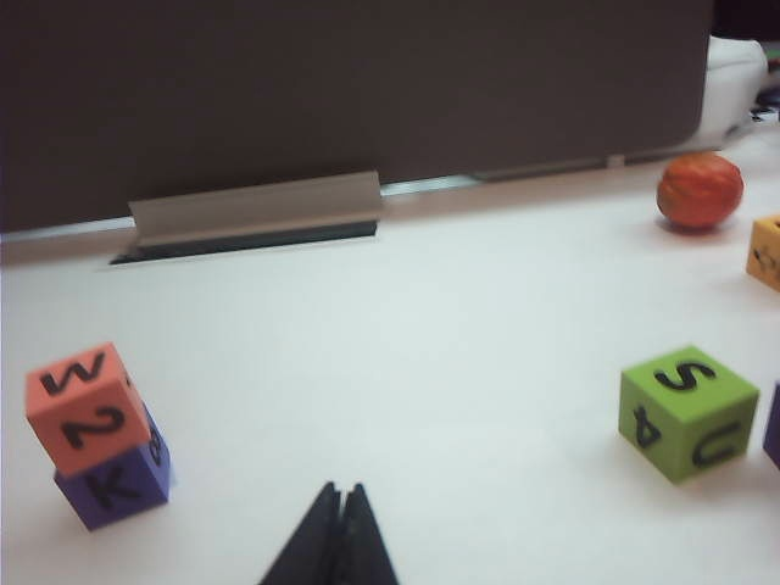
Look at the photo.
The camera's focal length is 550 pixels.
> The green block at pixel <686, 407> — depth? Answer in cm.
Around 29.7 cm
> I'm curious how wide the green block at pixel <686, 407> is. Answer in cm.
Around 7.5 cm
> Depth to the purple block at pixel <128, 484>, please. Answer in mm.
Around 348 mm
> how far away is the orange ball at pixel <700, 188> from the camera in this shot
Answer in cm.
Around 52.7 cm
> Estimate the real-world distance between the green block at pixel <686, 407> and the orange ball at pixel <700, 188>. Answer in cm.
Around 31.0 cm
